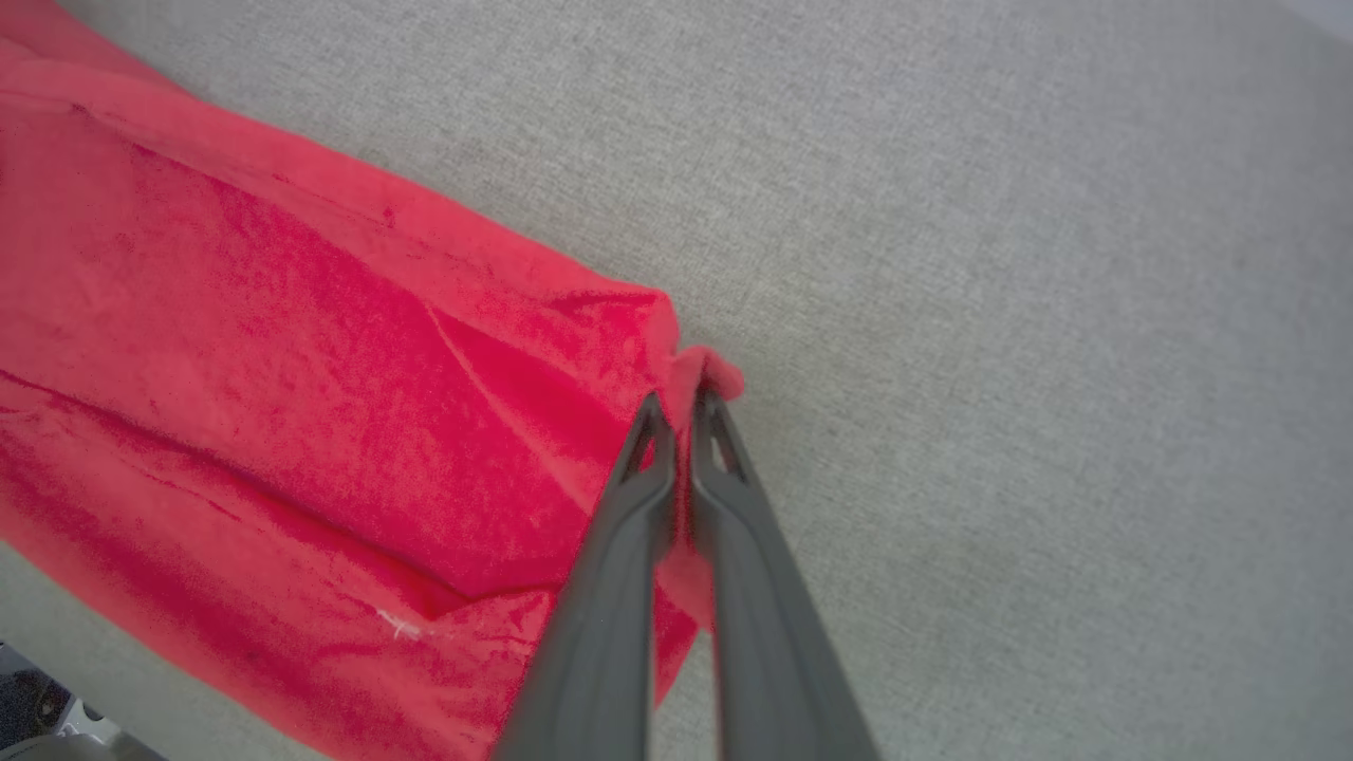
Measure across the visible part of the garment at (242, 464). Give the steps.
Physical size ≈ 17.4 cm
Opposite edges: (154, 650), (382, 171)
Size in pixels = √((382 - 154)² + (650 - 171)²) = 530 px
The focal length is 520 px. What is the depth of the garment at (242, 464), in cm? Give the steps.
Distance from the camera = focal length × physical size / size in pixels = 520 × 17.4 / 530 = 17.1 cm
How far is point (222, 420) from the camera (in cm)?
16.7
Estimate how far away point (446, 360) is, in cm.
16.7
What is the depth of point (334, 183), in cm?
16.7
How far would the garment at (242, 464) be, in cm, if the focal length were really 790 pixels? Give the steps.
Distance from the camera = focal length × physical size / size in pixels = 790 × 17.4 / 530 = 25.9 cm
